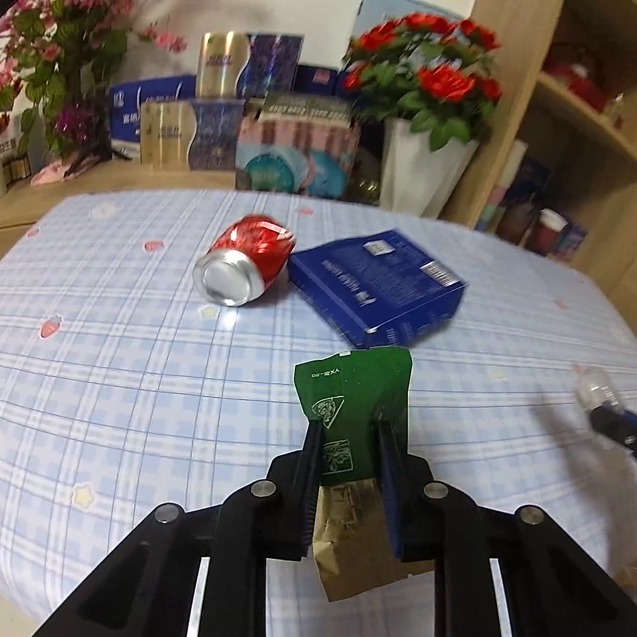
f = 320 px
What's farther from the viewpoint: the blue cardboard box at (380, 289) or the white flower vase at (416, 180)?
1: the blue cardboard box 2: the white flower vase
2: the white flower vase
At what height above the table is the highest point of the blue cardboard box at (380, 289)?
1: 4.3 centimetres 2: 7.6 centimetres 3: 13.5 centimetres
1: 4.3 centimetres
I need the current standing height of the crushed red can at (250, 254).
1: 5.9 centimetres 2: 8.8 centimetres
1: 5.9 centimetres
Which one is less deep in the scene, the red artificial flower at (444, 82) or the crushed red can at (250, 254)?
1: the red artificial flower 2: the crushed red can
2: the crushed red can
